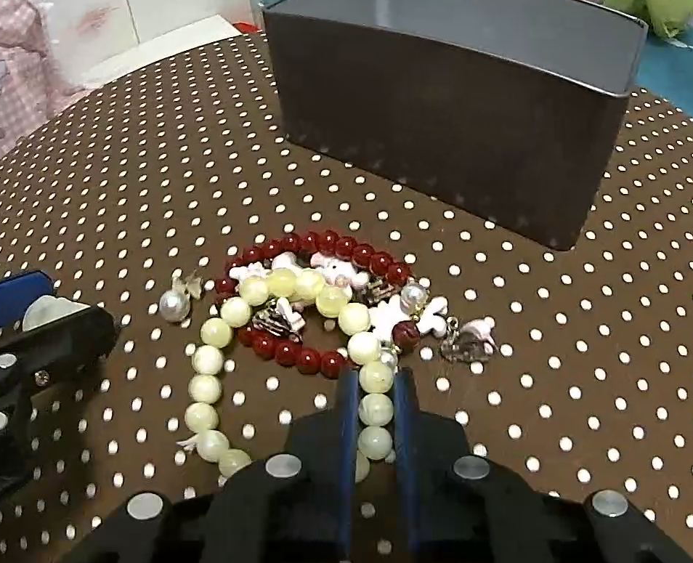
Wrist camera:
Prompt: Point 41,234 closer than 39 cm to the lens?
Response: Yes.

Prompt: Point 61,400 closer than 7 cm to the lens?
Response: No.

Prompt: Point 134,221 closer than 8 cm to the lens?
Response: No.

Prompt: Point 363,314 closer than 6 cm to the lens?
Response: No.

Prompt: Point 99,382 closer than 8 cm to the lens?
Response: No.

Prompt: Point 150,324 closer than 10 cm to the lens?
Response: No.

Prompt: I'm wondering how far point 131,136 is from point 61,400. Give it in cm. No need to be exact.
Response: roughly 16 cm

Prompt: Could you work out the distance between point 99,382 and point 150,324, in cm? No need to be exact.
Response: I get 3 cm.

